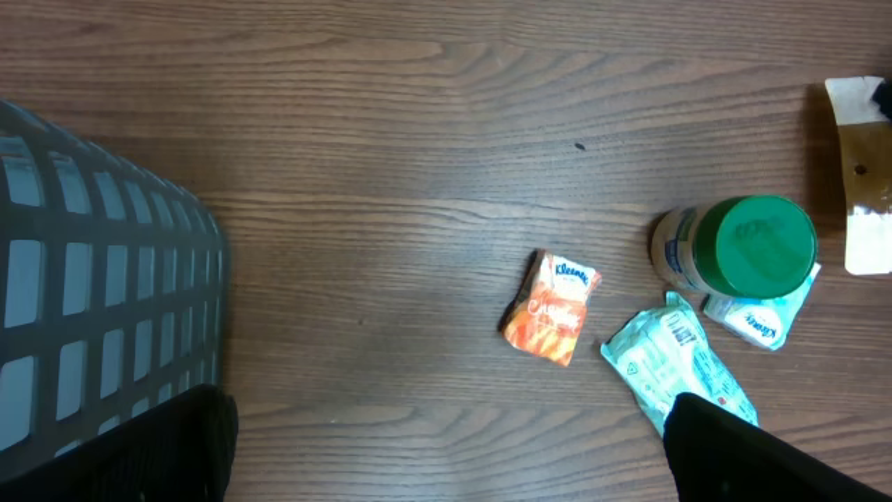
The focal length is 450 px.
> Suppose you drive the end effector forward by 0.24 m. Would you still come up short of the grey basket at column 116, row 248?
No
> Determine how far the end effector tips are from the green-lidded jar. Answer in m.
My estimate: 0.258 m.
> In which direction and by how much should the end effector translate sideways to align with the grey basket, in m?
It comes to 0.141 m left.
> Distance the end effector must still advance to draw even with the orange tissue pack, in m?
About 0.202 m.
